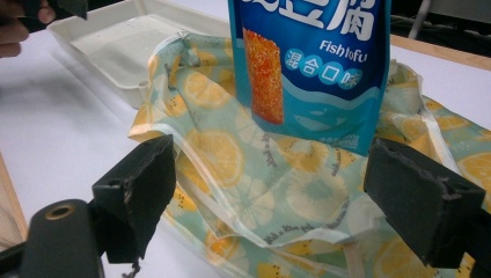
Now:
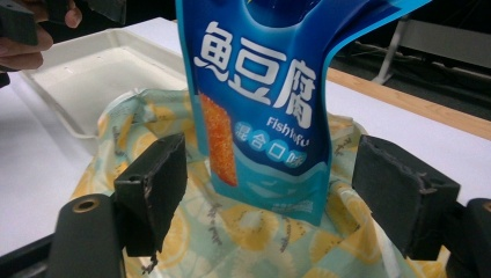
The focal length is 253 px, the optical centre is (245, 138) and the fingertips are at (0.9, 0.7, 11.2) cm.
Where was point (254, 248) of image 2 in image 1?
[308, 169]
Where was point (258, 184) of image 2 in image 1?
[307, 116]
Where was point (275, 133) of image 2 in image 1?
[328, 56]
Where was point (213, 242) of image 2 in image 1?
[268, 165]
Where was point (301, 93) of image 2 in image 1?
[361, 4]
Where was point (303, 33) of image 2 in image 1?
out of view
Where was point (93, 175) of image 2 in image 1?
[151, 105]
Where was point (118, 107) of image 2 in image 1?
[166, 48]
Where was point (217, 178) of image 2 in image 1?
[260, 120]
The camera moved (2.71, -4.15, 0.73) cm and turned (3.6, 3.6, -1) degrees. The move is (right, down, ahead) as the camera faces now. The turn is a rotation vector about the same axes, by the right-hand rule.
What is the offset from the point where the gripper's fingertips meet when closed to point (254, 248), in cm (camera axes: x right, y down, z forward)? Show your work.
In image 1: (308, 169)
Lens distortion: small
Corrected for the turn = (308, 169) rotated by (-3.6, -3.6, 1) degrees = (291, 186)
Shift in y = 186 - 248 = -62 px
Pixels from centre = 186 - 138 = 48 px
Depth = (focal length · move down - pixels from centre · move ahead) / shift = (253 · (-4.15) - 48 · 0.73) / (-62) = (-1049.95 - 35.04) / (-62) = -1084.99 / (-62) = 17.5 cm
Right of the camera = (x - centre x) · depth / focal length = (254 - 245) · 17.5 / 253 = 0.6 cm
Down from the camera = (y - centre y) · depth / focal length = (248 - 138) · 17.5 / 253 = 7.6 cm
From the fingertips = (right, down, depth) - fingertips = (0.6, 7.6, 17.5) - (0.9, 0.7, 11.2) = (-0.3, 6.9, 6.3) cm
Would closing now pinch that exact spot? no
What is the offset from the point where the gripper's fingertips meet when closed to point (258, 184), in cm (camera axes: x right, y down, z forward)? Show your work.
In image 1: (307, 116)
Lens distortion: small
Corrected for the turn = (307, 116) rotated by (-3.6, -3.6, 1) degrees = (290, 133)
Shift in y = 133 - 184 = -51 px
Pixels from centre = 133 - 138 = -5 px
Depth = (focal length · move down - pixels from centre · move ahead) / shift = (253 · (-4.15) - (-5) · 0.73) / (-51) = (-1049.95 - (-3.65)) / (-51) = -1046.3 / (-51) = 20.5 cm
Right of the camera = (x - centre x) · depth / focal length = (258 - 245) · 20.5 / 253 = 1.1 cm
Down from the camera = (y - centre y) · depth / focal length = (184 - 138) · 20.5 / 253 = 3.7 cm
From the fingertips = (right, down, depth) - fingertips = (1.1, 3.7, 20.5) - (0.9, 0.7, 11.2) = (0.2, 3.0, 9.3) cm
Would closing now pinch that exact spot? no
